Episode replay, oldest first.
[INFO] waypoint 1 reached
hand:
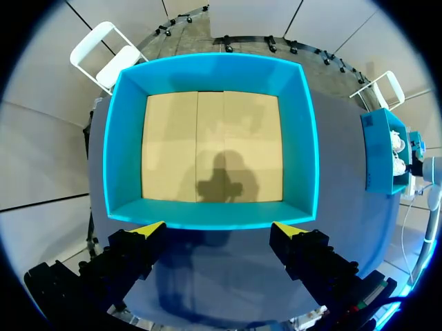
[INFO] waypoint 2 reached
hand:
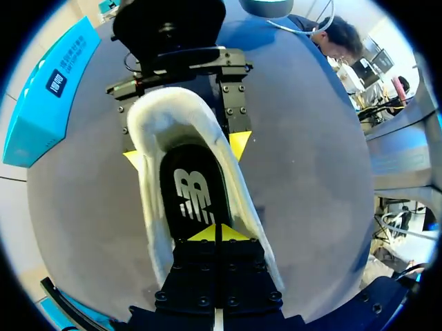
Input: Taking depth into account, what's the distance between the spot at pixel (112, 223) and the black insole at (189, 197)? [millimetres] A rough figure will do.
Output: About 140 mm.
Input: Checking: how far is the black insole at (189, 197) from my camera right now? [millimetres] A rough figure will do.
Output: About 121 mm.
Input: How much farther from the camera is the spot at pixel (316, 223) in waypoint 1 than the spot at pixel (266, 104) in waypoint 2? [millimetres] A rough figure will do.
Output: 154 mm.
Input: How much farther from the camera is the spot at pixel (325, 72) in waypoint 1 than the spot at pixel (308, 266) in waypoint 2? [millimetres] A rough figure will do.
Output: 969 mm.
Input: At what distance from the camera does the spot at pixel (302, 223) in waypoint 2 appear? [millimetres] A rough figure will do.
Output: About 174 mm.
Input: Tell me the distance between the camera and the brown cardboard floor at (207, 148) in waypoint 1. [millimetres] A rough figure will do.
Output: About 339 mm.
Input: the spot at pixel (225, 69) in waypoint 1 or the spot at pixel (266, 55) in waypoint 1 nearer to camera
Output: The spot at pixel (225, 69) in waypoint 1.
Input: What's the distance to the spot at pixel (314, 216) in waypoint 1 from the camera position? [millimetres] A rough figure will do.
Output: About 204 mm.
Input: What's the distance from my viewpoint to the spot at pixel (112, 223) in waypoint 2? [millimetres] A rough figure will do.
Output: About 154 mm.
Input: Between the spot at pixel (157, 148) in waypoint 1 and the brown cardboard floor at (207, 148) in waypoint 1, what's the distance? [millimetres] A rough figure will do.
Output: About 126 mm.
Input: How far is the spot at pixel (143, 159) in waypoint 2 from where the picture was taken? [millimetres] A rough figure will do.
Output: About 83 mm.
